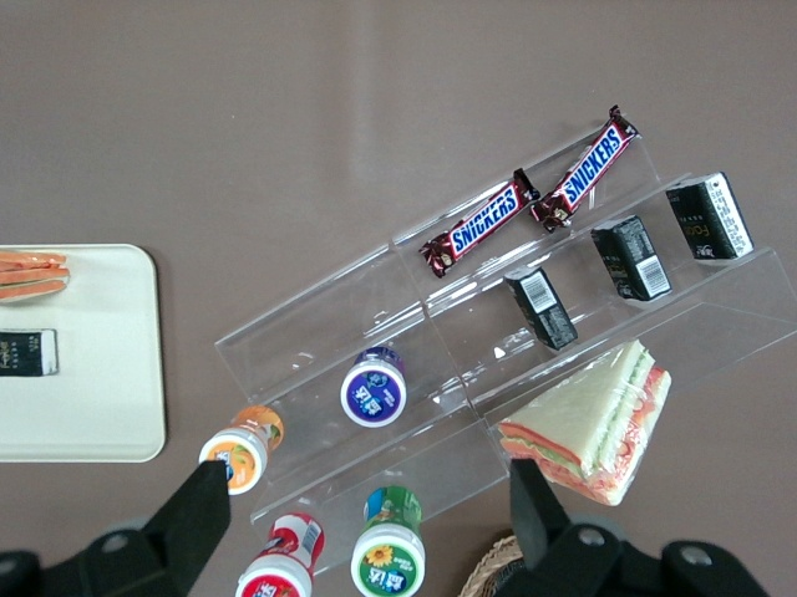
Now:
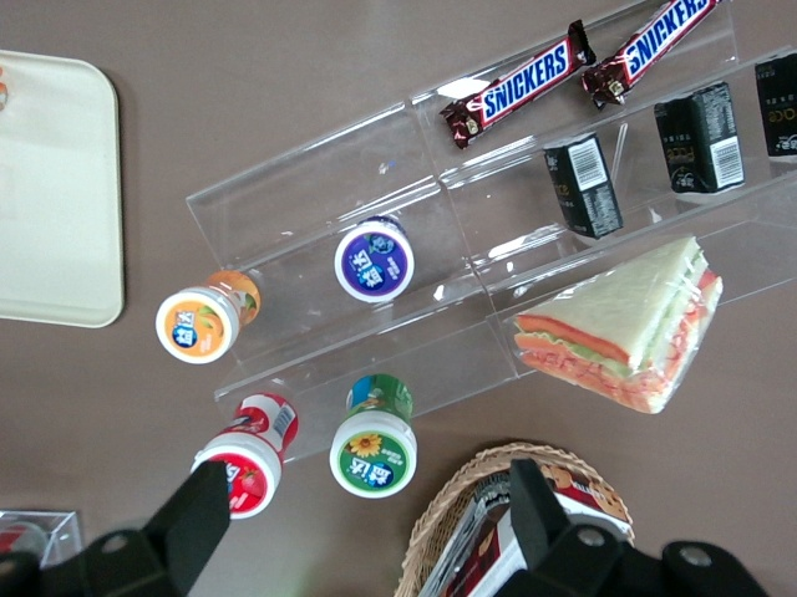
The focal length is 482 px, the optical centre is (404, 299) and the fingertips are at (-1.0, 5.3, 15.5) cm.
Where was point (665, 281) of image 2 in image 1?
[611, 388]
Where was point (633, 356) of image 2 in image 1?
[584, 460]
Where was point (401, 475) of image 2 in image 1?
[413, 580]
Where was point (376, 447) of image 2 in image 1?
[389, 556]
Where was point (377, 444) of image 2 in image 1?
[389, 554]
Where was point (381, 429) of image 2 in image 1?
[391, 541]
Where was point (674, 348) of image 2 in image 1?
[624, 445]
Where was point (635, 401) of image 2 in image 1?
[598, 496]
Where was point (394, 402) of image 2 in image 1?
[402, 512]
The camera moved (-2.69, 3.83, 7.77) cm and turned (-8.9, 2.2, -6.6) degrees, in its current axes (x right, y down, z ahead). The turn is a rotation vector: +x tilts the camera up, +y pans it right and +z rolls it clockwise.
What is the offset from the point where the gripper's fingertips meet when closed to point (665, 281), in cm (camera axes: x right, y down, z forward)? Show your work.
Same point in image 1: (611, 388)
Lens distortion: small
Corrected for the turn = (611, 388) rotated by (8.9, -2.2, 6.6) degrees = (579, 333)
Disparity in x = 579 - 665 = -86 px
Pixels from centre = 579 - 404 = 175 px
Depth = (focal length * move right - pixels from centre * move ahead) / disparity = (482 * (-2.69) - 175 * 7.77) / (-86) = (-1296.58 - 1359.75) / (-86) = -2656.33 / (-86) = 30.9 cm
Right of the camera ~ 16.9 cm
Down from the camera ~ -1.1 cm
From the fingertips = (right, down, depth) - fingertips = (16.9, -1.1, 30.9) - (-1.0, 5.3, 15.5) = (17.9, -6.4, 15.4) cm
Between the fingers? no
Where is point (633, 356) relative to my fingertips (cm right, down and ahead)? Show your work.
Same point in image 1: (584, 460)
Lens distortion: small
Corrected for the turn = (584, 460) rotated by (8.9, -2.2, 6.6) degrees = (542, 396)
Disparity in x = 542 - 633 = -91 px
Pixels from centre = 542 - 404 = 138 px
Depth = (focal length * move right - pixels from centre * move ahead) / disparity = (482 * (-2.69) - 138 * 7.77) / (-91) = (-1296.58 - 1072.26) / (-91) = -2368.84 / (-91) = 26.0 cm
Right of the camera = (x - centre x) * depth / focal length = (633 - 404) * 26.0 / 482 = 12.4 cm
Down from the camera = (y - centre y) * depth / focal length = (356 - 299) * 26.0 / 482 = 3.1 cm
From the fingertips = (right, down, depth) - fingertips = (12.4, 3.1, 26.0) - (-1.0, 5.3, 15.5) = (13.4, -2.2, 10.5) cm
Between the fingers? no
